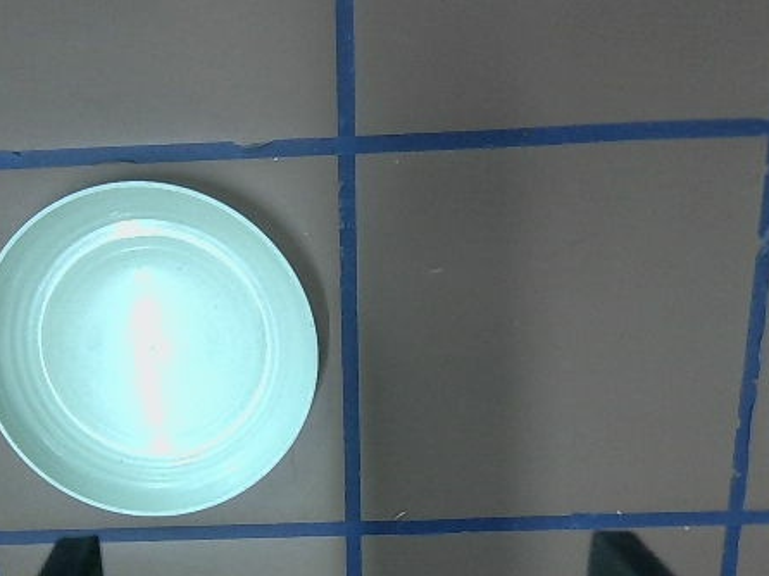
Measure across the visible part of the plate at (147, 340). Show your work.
Real size ~ 19.6 cm
Edges: (145, 181), (145, 514)
Size in pixels = 514 - 181 = 333 px
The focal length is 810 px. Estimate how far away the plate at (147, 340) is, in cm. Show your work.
Depth = focal length * real size / size in pixels = 810 * 19.6 / 333 = 47.7 cm
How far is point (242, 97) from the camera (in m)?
0.449
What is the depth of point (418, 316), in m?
0.478
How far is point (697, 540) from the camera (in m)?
0.510
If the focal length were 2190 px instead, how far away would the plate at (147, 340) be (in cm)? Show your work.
Depth = focal length * real size / size in pixels = 2190 * 19.6 / 333 = 128.9 cm
